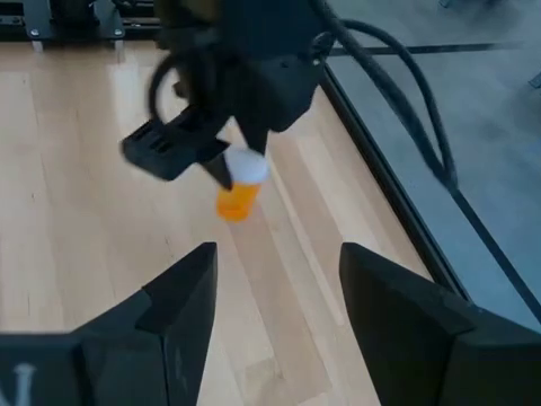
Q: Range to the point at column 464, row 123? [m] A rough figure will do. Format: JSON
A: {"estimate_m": 2.20}
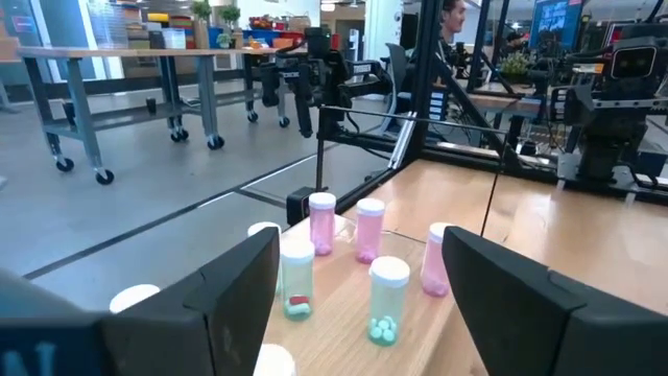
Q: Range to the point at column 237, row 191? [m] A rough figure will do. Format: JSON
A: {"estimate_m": 2.45}
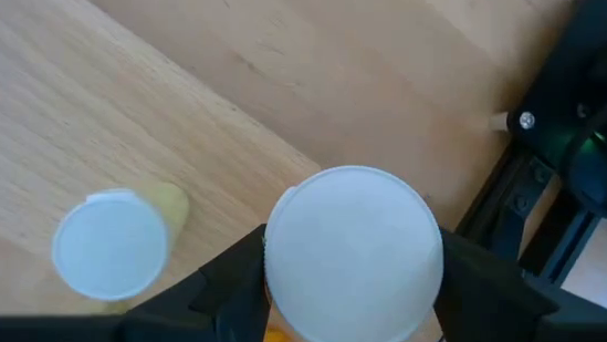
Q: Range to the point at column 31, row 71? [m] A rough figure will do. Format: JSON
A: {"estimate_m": 0.14}
